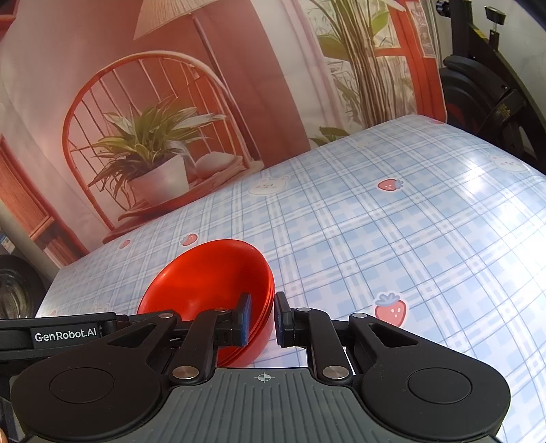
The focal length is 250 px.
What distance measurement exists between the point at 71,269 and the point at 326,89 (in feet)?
2.312

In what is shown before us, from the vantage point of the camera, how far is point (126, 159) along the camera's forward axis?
481mm

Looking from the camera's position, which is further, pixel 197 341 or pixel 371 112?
pixel 371 112

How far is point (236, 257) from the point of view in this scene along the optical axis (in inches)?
7.13

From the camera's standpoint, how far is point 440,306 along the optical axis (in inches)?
5.82

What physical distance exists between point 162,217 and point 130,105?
0.795 feet

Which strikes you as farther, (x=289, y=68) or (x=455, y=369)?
(x=289, y=68)

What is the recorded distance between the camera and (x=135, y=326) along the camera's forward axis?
3.12 inches

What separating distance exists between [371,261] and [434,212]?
8.8 cm

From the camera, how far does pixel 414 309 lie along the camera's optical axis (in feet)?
0.518

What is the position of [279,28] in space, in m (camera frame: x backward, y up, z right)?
(-0.357, 0.392, 0.035)

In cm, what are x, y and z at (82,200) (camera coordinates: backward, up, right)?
(-52.3, 9.3, -44.7)

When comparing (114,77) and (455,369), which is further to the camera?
(114,77)

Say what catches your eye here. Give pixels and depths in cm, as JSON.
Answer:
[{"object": "tablecloth", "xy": [409, 238], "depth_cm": 20.3}]

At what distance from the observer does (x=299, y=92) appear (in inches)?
17.71

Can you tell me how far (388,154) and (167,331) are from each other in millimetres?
343

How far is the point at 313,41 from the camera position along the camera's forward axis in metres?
0.379

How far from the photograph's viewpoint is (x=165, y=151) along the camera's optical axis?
1.599 ft
